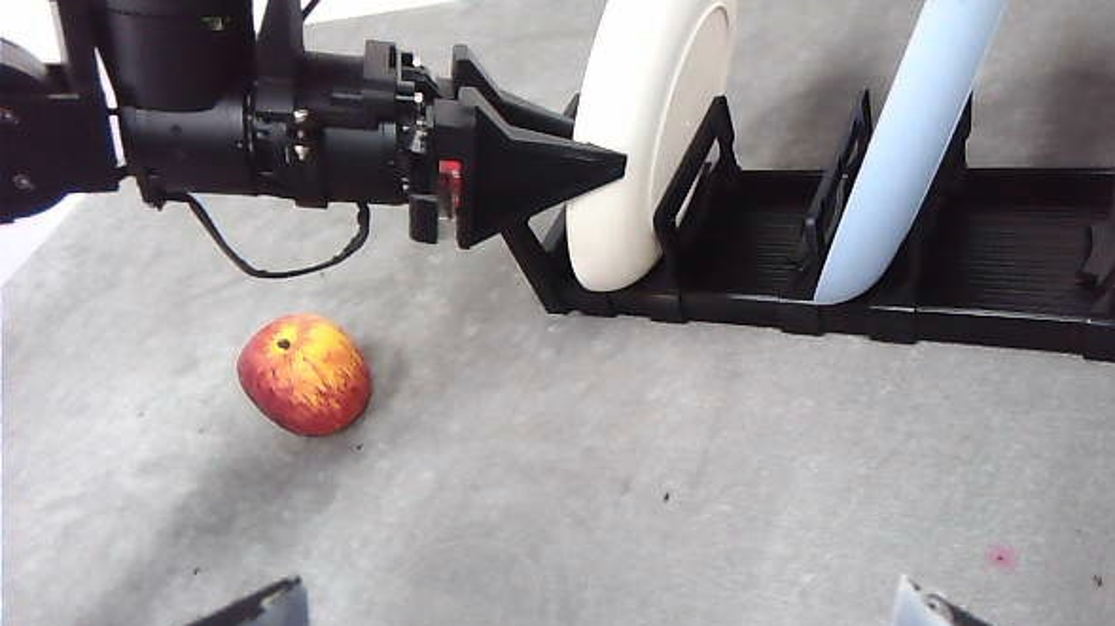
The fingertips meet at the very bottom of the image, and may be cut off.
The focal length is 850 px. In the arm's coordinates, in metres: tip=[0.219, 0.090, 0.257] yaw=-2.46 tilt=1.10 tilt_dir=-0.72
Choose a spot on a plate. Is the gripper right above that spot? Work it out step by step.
Plate: at (654, 116)
Going straight down, the gripper lands: below the picture
Offset right in the picture ≈ -0.014 m
Offset up in the picture ≈ 0.303 m
Picture right, in the arm's axes = (cos(yaw), sin(yaw)) = (cos(-2.46), sin(-2.46)) = (-0.777, -0.630)
Picture up, in the arm's axes = (-sin(yaw), cos(yaw)) = (0.630, -0.777)
Move = offset right × picture right + offset up × picture up = -0.014 × (-0.777, -0.630) + 0.303 × (0.630, -0.777) = (0.202, -0.227) m
Goal = tip + move = (0.219, 0.090) + (0.202, -0.227) = (0.421, -0.137) m
Length of the move = √(0.202² + (-0.227)²) = 0.304 m
Lined up (within 0.02 m)? 0.304 ≥ 0.02, so no
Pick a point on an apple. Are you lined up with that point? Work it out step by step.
Apple: at (305, 373)
Going straight down, the gripper lands: below the picture
Offset right in the picture ≈ -0.255 m
Offset up in the picture ≈ 0.288 m
Picture right, in the arm's axes = (cos(yaw), sin(yaw)) = (cos(-2.46), sin(-2.46)) = (-0.777, -0.630)
Picture up, in the arm's axes = (-sin(yaw), cos(yaw)) = (0.630, -0.777)
Move = offset right × picture right + offset up × picture up = -0.255 × (-0.777, -0.630) + 0.288 × (0.630, -0.777) = (0.380, -0.063) m
Goal = tip + move = (0.219, 0.090) + (0.380, -0.063) = (0.599, 0.027) m
Length of the move = √(0.380² + (-0.063)²) = 0.385 m
Lined up (within 0.02 m)? 0.385 ≥ 0.02, so no
